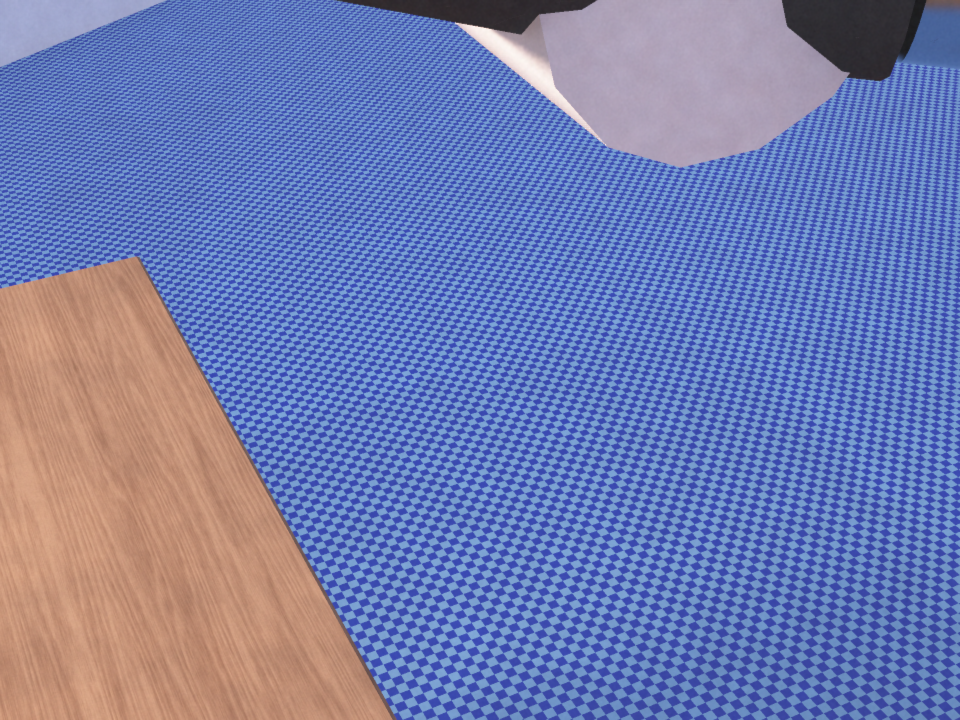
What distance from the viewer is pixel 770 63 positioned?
298mm

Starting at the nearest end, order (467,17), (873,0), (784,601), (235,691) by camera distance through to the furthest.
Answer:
(467,17) < (873,0) < (235,691) < (784,601)

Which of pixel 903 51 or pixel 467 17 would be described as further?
pixel 903 51

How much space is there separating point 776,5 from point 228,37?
3.499m

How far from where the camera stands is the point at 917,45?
30.0 centimetres

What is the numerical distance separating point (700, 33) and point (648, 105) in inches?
0.75

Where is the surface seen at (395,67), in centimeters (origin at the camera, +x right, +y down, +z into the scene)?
(-22.2, -77.0, 341.2)

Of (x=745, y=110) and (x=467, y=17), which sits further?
(x=745, y=110)

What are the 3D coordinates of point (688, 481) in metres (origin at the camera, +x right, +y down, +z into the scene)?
(0.325, 0.190, 2.022)

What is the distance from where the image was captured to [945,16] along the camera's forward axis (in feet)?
0.951

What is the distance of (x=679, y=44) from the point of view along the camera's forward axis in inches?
11.21

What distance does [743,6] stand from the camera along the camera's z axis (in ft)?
0.940

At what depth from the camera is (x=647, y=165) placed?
9.587 feet

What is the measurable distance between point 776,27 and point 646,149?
40mm

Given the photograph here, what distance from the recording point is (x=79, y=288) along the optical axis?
72.3cm

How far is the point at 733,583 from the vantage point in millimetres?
1839

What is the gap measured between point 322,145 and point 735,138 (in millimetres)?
2794

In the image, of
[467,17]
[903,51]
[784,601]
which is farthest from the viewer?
[784,601]

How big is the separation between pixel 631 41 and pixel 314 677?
0.298 meters

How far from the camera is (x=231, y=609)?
519 mm

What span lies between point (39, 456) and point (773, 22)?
0.428m

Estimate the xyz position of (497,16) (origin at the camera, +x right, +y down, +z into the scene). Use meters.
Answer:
(0.004, -0.069, 0.261)

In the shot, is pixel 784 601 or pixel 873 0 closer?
pixel 873 0
